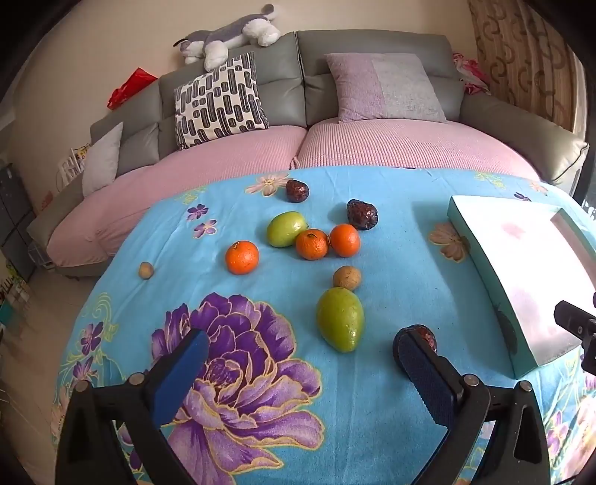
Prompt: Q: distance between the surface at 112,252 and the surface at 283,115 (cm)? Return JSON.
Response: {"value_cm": 86.8}

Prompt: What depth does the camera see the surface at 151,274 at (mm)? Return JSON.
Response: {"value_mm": 263}

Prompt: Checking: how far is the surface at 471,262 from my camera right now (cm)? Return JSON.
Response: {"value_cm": 21.3}

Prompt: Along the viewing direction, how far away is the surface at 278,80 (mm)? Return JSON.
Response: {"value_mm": 741}

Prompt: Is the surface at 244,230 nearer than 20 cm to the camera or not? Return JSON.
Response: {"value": false}

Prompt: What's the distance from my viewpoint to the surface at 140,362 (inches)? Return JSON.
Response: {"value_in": 7.2}

